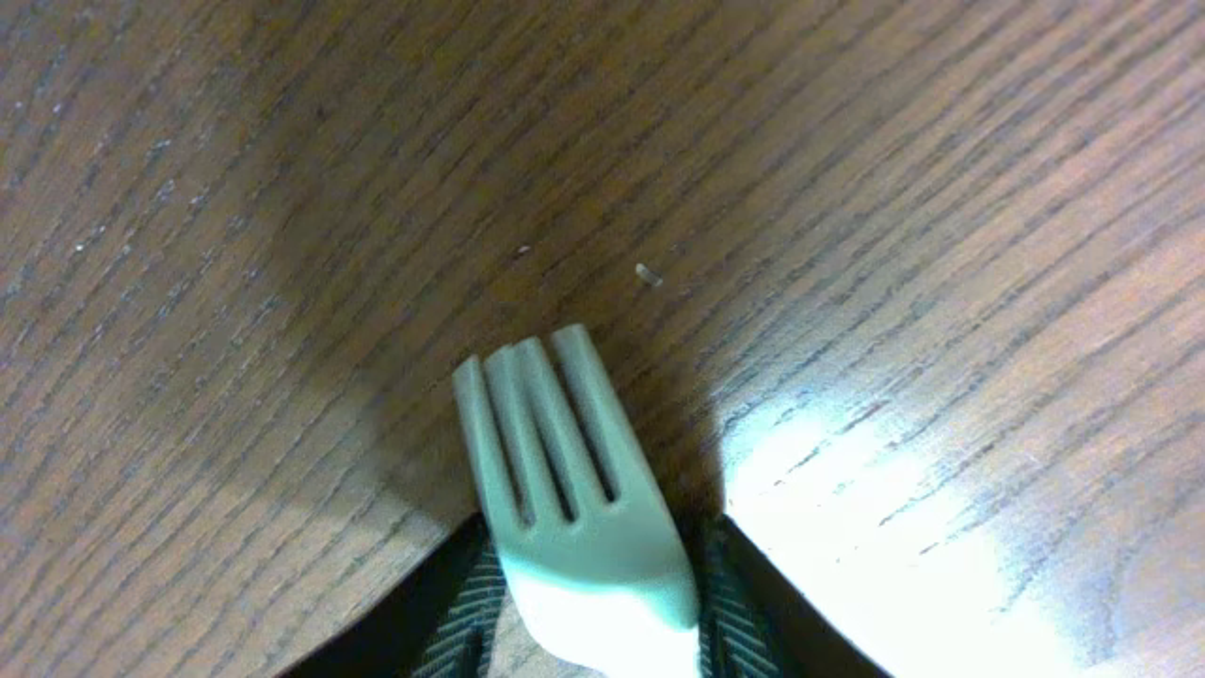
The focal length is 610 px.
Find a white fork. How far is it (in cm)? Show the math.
Pixel: (595, 565)
Edge pixels: (496, 545), (657, 491)
Size in pixels = √((657 − 496)² + (545 − 491)²) = 170 px
Physical size ≈ 2.4 cm
Depth = focal length × physical size ÷ size in pixels = 610 × 2.4 ÷ 170 = 8.6 cm
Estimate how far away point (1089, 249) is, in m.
0.08
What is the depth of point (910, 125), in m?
0.07
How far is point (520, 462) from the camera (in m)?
0.09
